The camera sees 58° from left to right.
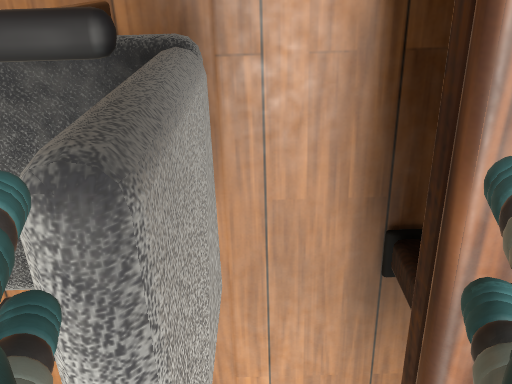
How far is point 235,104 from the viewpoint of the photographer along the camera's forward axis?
133.0 cm

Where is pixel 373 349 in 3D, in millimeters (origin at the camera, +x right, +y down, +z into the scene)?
(438, 587, 1724)

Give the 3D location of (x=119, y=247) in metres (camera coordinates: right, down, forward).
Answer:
(-0.091, 0.037, 0.310)

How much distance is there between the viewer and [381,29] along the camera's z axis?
4.084 feet

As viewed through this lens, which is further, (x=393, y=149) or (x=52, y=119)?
(x=393, y=149)

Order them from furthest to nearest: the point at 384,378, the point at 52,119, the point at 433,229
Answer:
the point at 384,378 > the point at 52,119 > the point at 433,229

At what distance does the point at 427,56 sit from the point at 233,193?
0.685 m

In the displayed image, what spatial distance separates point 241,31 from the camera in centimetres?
124.6

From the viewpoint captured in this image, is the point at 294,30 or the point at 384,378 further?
the point at 384,378

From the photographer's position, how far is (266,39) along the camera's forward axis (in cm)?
125.5

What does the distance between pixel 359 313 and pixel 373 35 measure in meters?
0.948

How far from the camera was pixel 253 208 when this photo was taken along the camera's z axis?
4.832 ft

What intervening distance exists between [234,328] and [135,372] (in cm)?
137.4

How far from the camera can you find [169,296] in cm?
39.8

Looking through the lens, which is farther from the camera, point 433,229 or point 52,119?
point 52,119

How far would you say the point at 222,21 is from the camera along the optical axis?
4.052 ft

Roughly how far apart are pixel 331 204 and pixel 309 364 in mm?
679

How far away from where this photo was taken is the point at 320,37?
4.111ft

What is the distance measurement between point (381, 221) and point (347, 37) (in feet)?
1.932

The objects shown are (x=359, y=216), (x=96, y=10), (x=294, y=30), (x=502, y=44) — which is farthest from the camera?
(x=359, y=216)

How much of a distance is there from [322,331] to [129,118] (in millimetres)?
1470

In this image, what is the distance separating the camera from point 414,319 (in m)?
0.860

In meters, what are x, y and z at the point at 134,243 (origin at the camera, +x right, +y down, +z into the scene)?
(-0.083, 0.035, 0.318)
